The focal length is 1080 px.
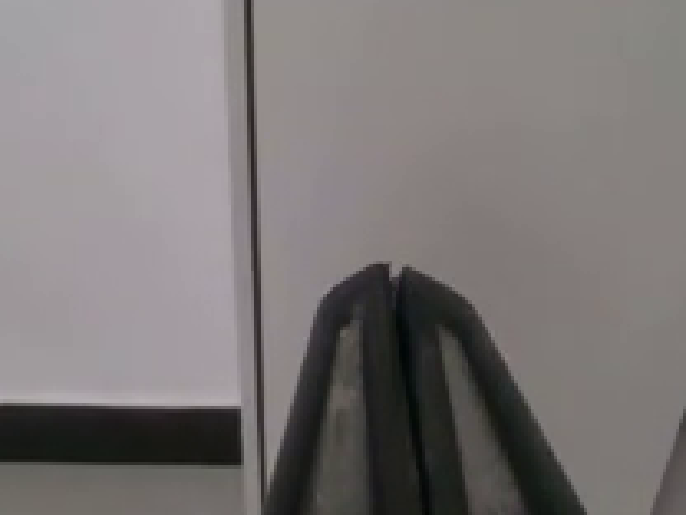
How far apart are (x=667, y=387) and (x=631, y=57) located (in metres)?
0.19

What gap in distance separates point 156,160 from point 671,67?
0.39 m

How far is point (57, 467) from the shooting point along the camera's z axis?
0.89m

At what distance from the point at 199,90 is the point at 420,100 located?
0.966 feet

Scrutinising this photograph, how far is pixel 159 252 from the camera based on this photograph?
779mm

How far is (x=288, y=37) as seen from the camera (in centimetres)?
42.0

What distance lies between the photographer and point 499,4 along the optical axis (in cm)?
41.9

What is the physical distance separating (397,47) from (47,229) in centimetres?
41.5

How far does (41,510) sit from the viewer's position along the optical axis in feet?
2.80

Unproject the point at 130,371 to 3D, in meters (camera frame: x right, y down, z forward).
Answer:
(-0.170, 0.091, 0.846)

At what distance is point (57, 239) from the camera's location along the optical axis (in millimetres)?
771

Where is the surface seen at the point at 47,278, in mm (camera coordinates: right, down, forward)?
(-219, 17, 790)

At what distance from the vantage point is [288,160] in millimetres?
451

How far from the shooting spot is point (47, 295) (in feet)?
2.63

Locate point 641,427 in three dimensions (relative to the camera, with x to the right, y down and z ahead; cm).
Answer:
(15.4, 8.9, 55.9)

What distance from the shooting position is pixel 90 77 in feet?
2.29

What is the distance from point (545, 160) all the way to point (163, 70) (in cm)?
32.1
